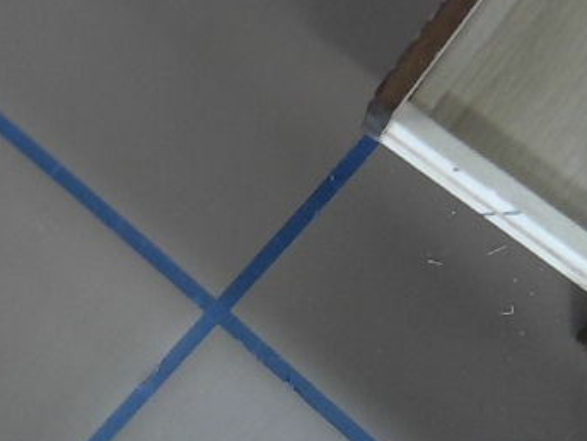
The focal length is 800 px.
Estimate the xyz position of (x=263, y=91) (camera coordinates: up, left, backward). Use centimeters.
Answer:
(7.1, 1.7, -44.1)

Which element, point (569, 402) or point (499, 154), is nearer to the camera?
point (499, 154)

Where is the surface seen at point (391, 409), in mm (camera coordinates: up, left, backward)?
(-109, -56, -466)

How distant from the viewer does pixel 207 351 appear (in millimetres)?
453

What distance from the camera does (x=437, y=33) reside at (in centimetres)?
27.7

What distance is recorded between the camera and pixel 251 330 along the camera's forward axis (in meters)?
0.454

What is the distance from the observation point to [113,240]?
0.442 meters

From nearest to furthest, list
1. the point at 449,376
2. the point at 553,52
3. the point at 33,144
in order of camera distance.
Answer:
1. the point at 553,52
2. the point at 33,144
3. the point at 449,376

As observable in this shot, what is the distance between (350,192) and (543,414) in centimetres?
17.1

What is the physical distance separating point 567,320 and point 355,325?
120mm

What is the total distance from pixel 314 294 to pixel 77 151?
0.156 meters

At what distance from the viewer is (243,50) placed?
0.438m

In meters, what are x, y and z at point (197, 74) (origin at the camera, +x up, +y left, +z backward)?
(0.080, 0.053, -0.437)

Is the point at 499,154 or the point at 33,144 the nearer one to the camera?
the point at 499,154

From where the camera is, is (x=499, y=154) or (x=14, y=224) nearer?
(x=499, y=154)

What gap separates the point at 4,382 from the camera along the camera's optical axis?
44.4 cm

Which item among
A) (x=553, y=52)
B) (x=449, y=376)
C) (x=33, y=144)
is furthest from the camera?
(x=449, y=376)

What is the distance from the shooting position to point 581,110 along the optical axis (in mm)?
341

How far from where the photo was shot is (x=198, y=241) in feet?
1.464

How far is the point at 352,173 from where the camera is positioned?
45.1 centimetres

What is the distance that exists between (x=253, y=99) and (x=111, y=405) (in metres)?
0.192

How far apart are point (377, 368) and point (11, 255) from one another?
0.219 m

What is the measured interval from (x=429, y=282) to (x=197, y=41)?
0.612 ft
